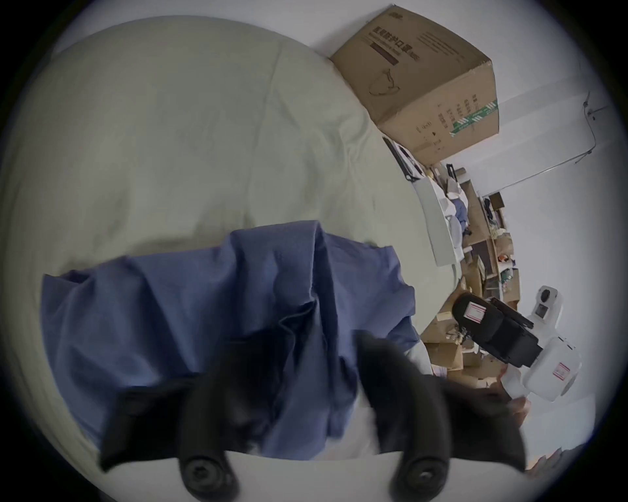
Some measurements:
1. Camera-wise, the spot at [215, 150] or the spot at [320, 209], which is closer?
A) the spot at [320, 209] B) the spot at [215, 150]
B
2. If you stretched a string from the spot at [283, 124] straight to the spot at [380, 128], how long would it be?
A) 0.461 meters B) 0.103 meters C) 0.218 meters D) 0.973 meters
A
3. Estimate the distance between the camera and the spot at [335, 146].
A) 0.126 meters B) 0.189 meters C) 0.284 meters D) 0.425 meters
C
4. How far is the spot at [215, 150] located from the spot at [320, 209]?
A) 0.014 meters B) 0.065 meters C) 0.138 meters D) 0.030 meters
C
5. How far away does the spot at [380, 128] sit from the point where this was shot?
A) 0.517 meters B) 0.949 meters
A
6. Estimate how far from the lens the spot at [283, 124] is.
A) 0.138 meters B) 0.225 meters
B
